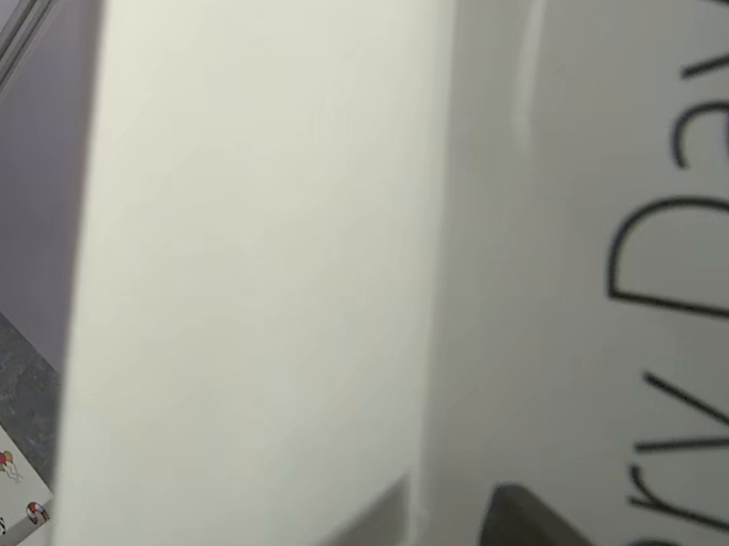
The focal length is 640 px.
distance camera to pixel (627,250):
4.2 in
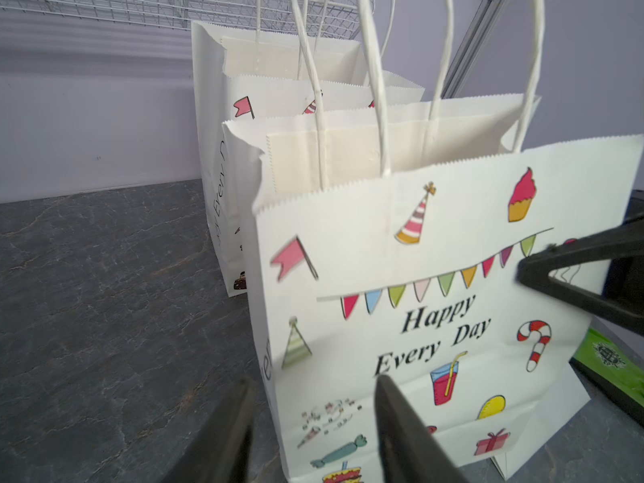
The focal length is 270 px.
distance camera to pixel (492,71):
25.0 in
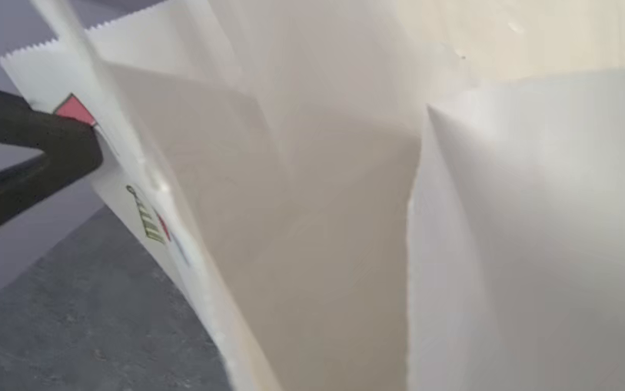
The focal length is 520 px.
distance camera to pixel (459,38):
7.5 in
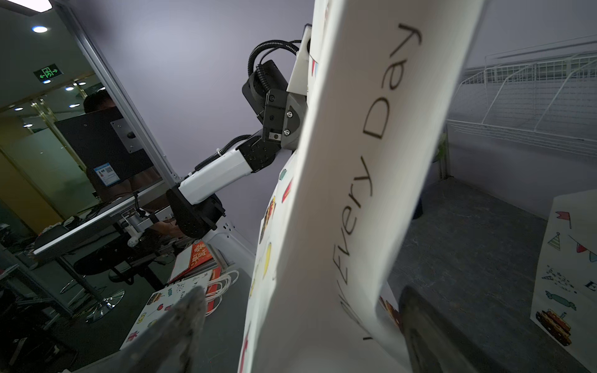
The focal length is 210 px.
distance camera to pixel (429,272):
22.4 in
